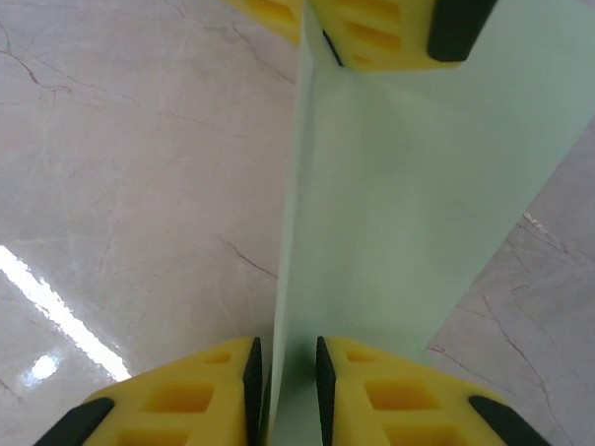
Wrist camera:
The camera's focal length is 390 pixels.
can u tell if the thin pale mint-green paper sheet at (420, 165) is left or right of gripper Right.
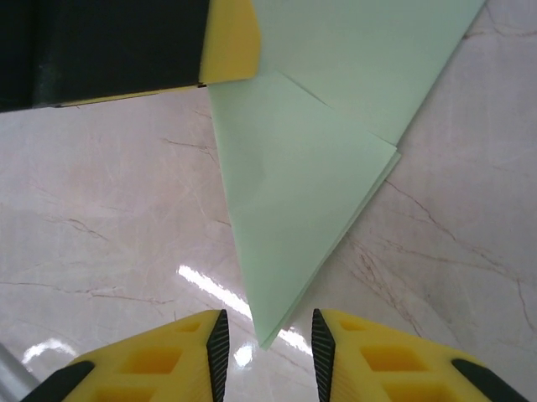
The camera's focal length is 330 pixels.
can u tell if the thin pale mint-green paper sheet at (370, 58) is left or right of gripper Right.
